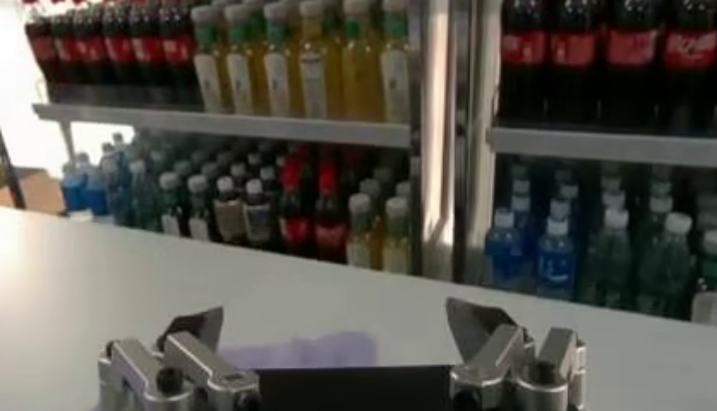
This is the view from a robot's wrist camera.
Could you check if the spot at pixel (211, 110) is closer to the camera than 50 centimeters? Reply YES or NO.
NO
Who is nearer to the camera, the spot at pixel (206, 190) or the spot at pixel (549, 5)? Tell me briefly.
The spot at pixel (549, 5) is the nearer one.
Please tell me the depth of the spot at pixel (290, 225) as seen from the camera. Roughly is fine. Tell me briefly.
About 108 centimeters.
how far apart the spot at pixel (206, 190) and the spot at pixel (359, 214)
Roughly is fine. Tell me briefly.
34 centimeters or so.
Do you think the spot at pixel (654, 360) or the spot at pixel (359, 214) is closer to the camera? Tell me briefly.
The spot at pixel (654, 360) is closest.
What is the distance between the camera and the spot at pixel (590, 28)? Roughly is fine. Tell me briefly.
The depth is 79 centimeters.
